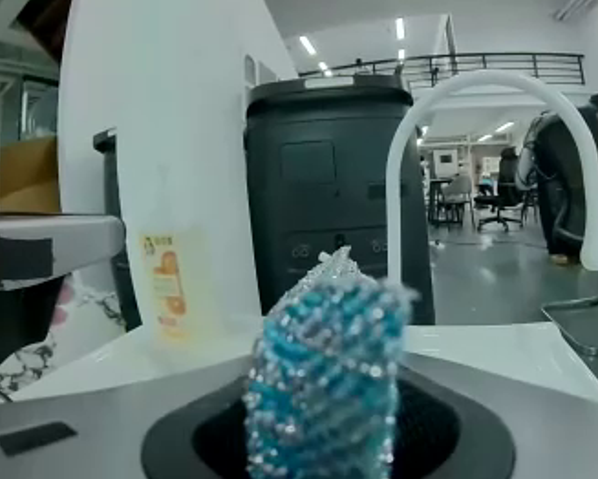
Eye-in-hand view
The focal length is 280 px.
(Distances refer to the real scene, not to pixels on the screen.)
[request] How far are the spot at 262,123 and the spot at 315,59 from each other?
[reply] 577.9 centimetres.
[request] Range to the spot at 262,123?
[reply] 74.7 centimetres.
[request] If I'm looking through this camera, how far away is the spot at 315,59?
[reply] 526.8 centimetres.
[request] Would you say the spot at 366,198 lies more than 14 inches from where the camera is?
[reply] Yes.
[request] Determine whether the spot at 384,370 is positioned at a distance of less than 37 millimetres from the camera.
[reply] No.
